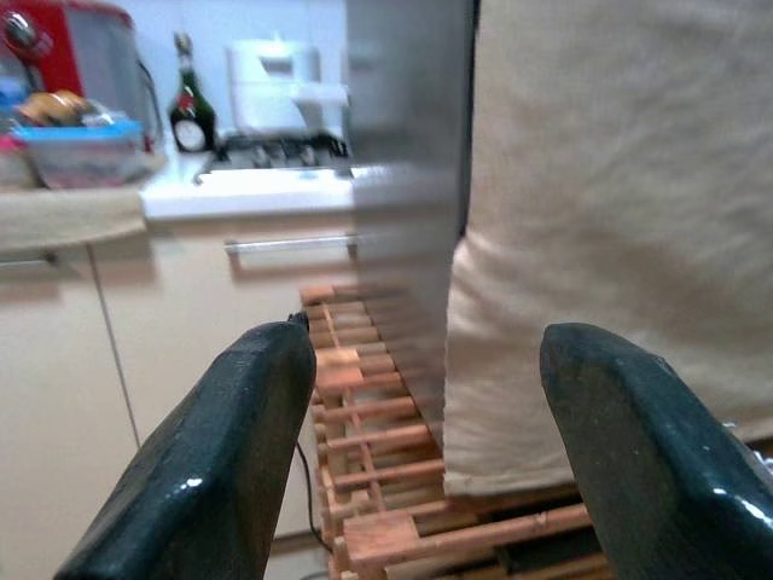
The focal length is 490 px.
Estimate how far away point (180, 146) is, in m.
0.960
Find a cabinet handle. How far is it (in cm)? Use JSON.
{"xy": [50, 259], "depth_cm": 71.6}
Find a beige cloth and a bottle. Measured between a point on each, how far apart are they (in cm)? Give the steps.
Beige cloth: at (39, 218), depth ≈ 69.2 cm
Bottle: at (191, 115), depth ≈ 94.1 cm
Difference in the image plane ≈ 26.2 cm
Depth difference = 94.1 - 69.2 = 24.9 cm
Distance = √(difference in the image plane² + depth difference²) = √(26.2² + 24.9²) = 36.1 cm
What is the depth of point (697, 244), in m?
0.329
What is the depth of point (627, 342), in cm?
8.5
